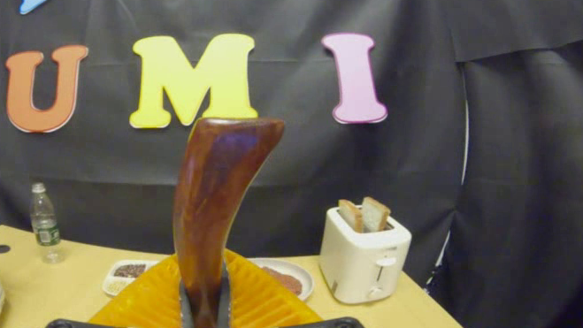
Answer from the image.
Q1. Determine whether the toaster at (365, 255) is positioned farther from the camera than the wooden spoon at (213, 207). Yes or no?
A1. Yes

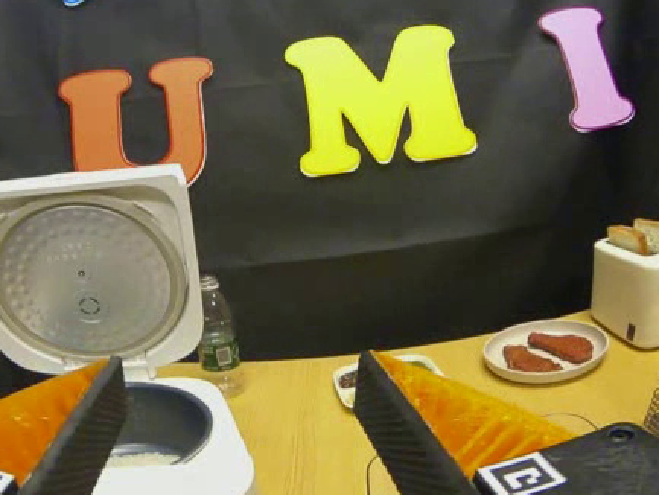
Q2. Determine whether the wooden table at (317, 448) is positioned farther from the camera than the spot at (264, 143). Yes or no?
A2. No

